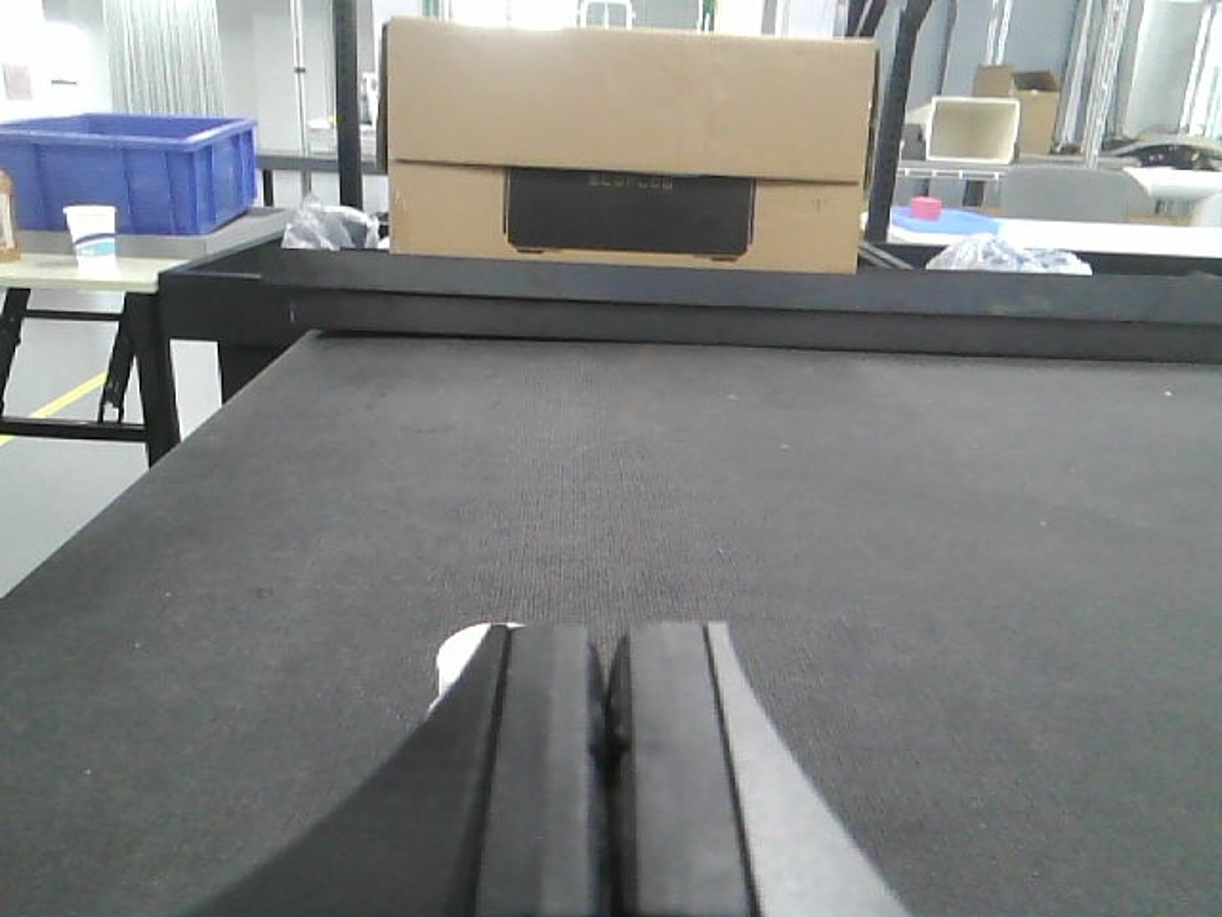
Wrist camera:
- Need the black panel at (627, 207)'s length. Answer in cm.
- Estimated 26.0 centimetres.
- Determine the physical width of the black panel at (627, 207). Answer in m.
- I'd estimate 0.079 metres.
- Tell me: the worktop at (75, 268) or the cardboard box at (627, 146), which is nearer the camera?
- The cardboard box is in front.
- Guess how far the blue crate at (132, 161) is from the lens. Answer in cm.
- That's 147.4 centimetres.
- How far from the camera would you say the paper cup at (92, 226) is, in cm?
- Estimated at 144.3 centimetres.
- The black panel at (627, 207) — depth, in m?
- Depth: 0.977 metres.
